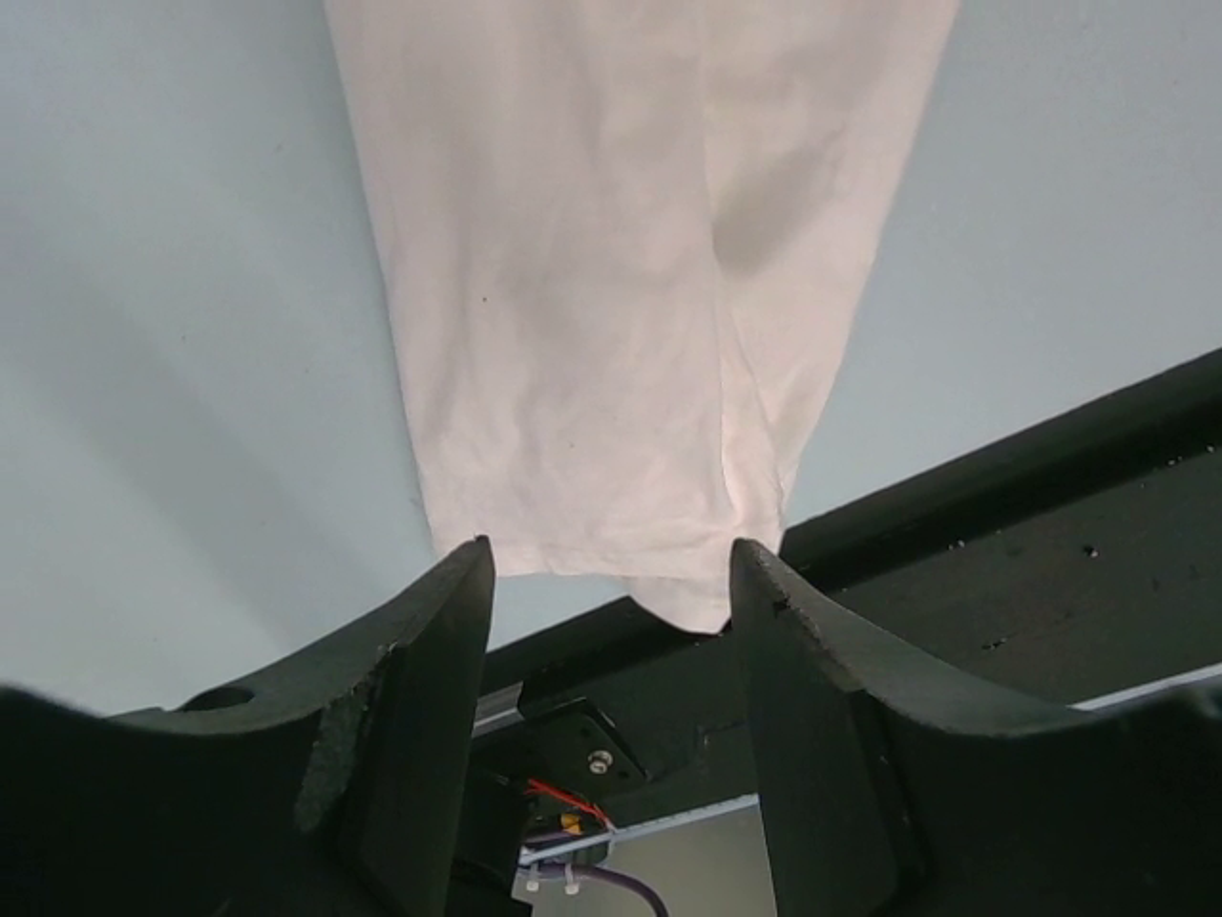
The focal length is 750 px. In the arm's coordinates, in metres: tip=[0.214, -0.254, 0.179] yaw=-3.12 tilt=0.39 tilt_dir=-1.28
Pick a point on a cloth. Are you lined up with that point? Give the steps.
Cloth: at (631, 195)
Going straight down, the gripper lands at: (657, 309)
Error right in the image ≈ -0.010 m
Error up in the image ≈ 0.041 m
Image right, in the arm's axes = (cos(yaw), sin(yaw)) = (cos(-3.12), sin(-3.12)) = (-1.000, -0.022)
Image up, in the arm's axes = (-sin(yaw), cos(yaw)) = (0.022, -1.000)
Move = error right × image right + error up × image up = -0.010 × (-1.000, -0.022) + 0.041 × (0.022, -1.000) = (0.011, -0.041) m
New position = tip + move = (0.214, -0.254) + (0.011, -0.041) = (0.225, -0.295) m
Length of the move = √(0.011² + (-0.041)²) = 0.042 m
Lined up (within 0.02 m)? 0.042 ≥ 0.02, so no
